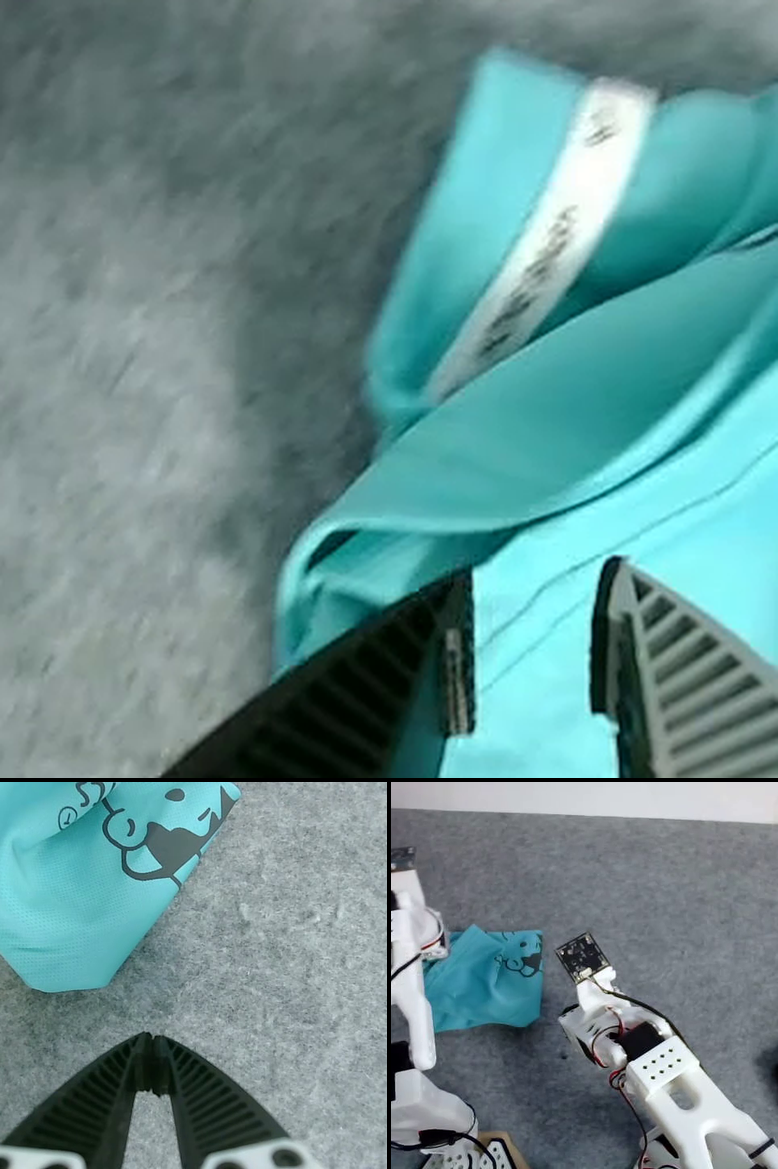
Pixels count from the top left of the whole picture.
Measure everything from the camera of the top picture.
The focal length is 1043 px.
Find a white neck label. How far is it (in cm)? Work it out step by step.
Pixel: (546, 238)
Edge pixels: (519, 233), (584, 267)
Span in the image = sqrt((584 - 519)**2 + (267 - 233)**2) = 73 px
Actual span ~ 1.1 cm
Depth = focal length * actual span / span in the image = 1043 * 1.1 / 73 = 15.7 cm
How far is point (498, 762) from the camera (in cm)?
17.8
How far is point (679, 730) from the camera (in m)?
0.098
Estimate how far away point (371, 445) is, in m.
0.177
